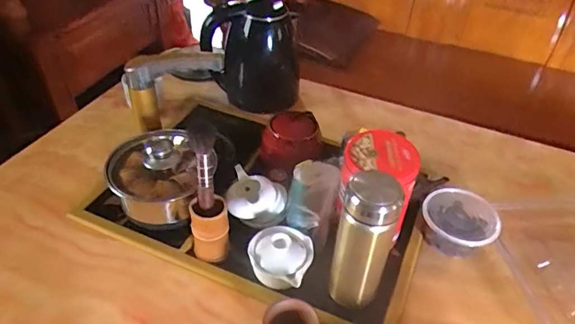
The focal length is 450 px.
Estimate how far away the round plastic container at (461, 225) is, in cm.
68.5
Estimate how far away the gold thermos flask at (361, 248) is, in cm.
56.1
